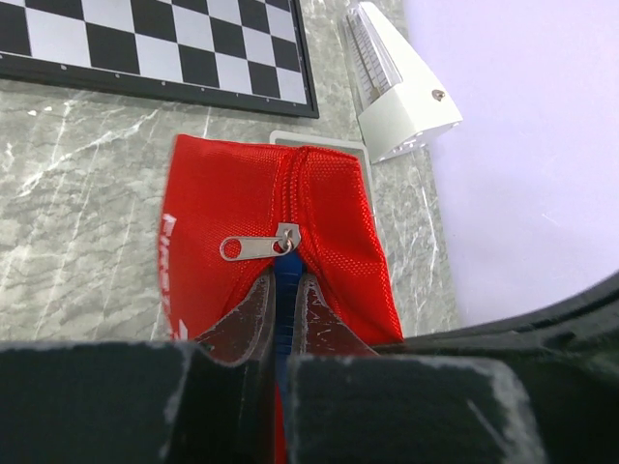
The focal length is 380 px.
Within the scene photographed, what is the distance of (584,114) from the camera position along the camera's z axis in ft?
1.605

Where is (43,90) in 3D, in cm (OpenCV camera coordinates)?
(-19.4, -10.5, 27.3)

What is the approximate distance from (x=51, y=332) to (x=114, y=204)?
0.330ft

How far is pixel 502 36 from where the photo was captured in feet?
1.823

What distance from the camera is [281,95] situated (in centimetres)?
39.6

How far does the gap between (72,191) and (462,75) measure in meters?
0.581

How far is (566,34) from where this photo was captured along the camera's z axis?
0.498 m

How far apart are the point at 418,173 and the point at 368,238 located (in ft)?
1.614

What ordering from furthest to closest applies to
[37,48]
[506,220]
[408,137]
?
[506,220] > [408,137] > [37,48]

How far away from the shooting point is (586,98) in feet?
1.599

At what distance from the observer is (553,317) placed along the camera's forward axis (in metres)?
0.114

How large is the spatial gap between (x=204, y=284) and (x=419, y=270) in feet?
1.458

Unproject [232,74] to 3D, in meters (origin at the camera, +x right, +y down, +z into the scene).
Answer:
(-0.072, -0.152, 0.359)

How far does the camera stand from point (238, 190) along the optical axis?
0.486 feet

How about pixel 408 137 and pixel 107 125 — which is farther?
pixel 408 137

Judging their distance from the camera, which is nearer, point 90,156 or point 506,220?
point 90,156

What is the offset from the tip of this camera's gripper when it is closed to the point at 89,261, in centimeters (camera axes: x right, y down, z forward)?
(-15.5, 0.2, 12.7)

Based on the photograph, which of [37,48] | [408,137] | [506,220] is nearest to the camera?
[37,48]

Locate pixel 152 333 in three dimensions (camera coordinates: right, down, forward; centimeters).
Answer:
(-12.3, 7.9, 29.8)

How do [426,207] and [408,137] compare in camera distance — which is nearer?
[408,137]

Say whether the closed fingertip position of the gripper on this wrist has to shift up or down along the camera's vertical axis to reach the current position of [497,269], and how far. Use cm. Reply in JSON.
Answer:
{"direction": "down", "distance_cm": 3.7}

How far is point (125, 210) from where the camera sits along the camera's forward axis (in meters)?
0.298

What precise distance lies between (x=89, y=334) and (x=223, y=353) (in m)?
0.248

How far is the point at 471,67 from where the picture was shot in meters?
0.594

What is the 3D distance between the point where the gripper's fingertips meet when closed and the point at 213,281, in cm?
3.2

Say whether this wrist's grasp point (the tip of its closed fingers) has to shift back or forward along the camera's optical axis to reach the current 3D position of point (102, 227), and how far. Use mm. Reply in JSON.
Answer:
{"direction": "forward", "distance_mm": 136}

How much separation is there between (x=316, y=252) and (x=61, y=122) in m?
0.253
